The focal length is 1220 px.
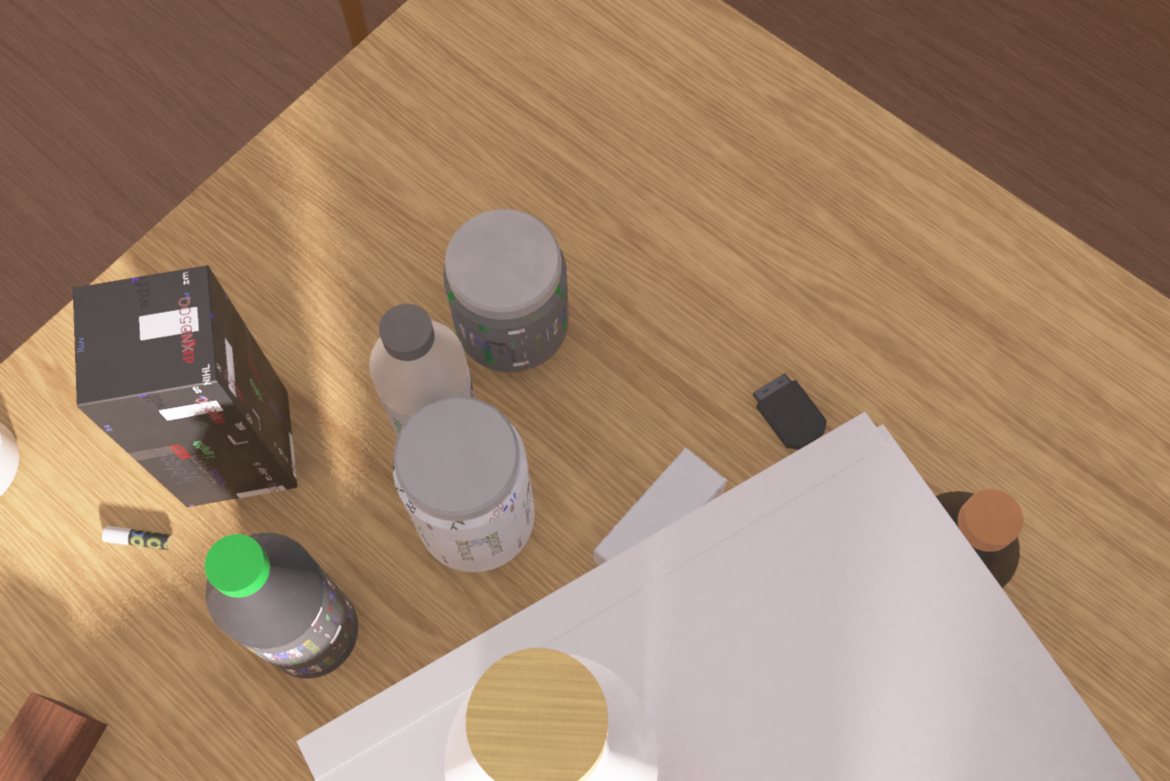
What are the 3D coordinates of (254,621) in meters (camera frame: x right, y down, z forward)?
(-0.175, 0.122, 0.649)

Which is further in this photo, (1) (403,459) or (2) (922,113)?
(2) (922,113)

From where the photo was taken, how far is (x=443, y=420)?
2.309ft

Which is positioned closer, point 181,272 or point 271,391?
point 181,272

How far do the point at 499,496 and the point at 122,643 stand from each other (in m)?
0.288

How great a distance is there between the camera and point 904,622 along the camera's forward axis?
1.622 feet

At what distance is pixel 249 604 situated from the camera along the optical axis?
0.639m

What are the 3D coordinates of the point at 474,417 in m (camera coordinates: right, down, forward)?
(-0.063, 0.016, 0.704)

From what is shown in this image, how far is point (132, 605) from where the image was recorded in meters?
0.796

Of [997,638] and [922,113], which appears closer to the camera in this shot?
[997,638]

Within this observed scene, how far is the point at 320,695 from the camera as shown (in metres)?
0.774

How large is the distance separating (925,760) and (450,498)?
1.011 feet

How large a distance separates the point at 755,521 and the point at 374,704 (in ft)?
0.562

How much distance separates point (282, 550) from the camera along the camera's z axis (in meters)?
0.660

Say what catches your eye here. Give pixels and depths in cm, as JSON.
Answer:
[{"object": "jar", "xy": [507, 290], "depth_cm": 77.0}, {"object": "bottle", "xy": [416, 363], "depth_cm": 70.2}]

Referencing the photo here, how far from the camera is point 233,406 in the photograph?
68.2 cm

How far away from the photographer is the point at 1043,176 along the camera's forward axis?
1656 millimetres

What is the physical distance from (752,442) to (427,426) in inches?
9.64
